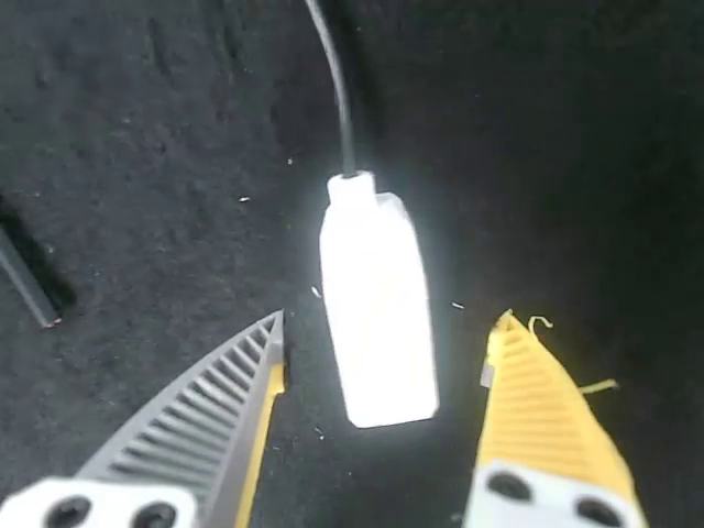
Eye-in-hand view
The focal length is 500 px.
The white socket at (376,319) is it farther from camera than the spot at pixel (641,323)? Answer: No.
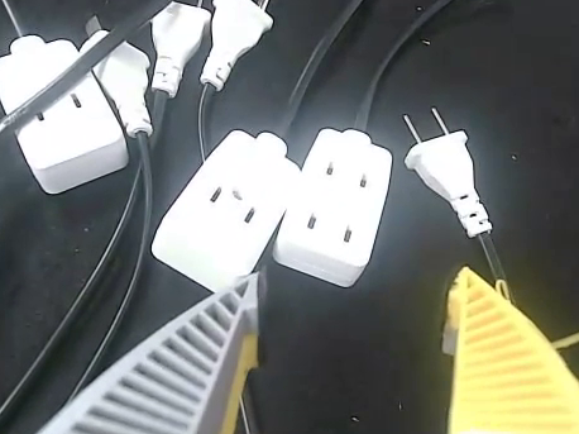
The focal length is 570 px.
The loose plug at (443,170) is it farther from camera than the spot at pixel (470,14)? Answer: No.
